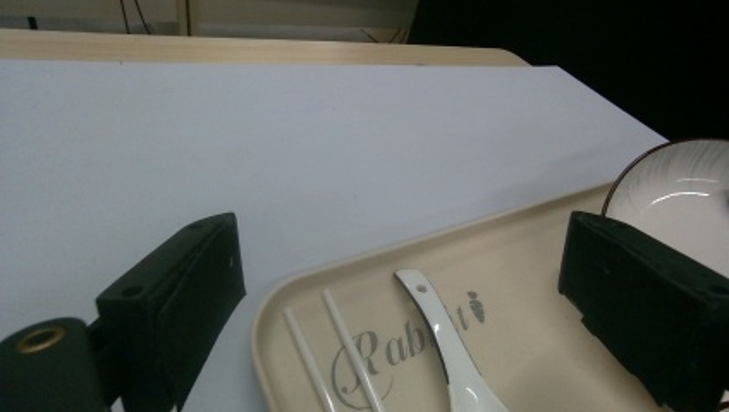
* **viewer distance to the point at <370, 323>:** 7 in.
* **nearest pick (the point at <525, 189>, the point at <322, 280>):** The point at <322, 280>.
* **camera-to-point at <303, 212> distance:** 9 in.
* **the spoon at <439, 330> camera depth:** 7 in.
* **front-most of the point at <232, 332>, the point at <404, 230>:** The point at <232, 332>.
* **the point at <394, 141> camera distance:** 13 in.
